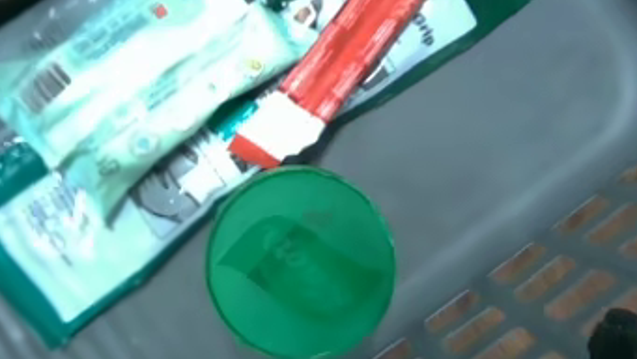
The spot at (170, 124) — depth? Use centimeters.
25.6 cm
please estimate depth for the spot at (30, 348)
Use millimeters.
283 mm
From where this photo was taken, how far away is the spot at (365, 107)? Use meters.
0.292 m
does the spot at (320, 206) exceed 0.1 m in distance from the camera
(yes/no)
yes
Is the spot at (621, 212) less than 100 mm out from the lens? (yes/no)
no
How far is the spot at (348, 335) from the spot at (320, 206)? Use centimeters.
4.4 cm
